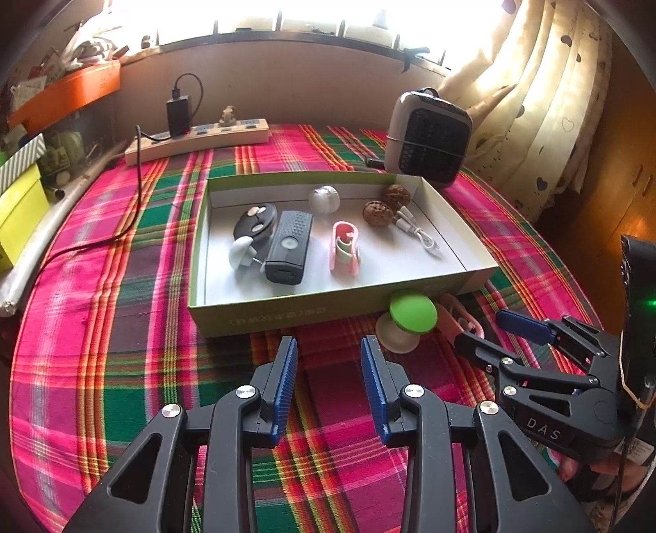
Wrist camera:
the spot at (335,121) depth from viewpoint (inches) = 20.1
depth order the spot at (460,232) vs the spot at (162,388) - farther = spot at (460,232)
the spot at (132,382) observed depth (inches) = 4.5
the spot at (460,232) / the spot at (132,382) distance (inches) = 11.8
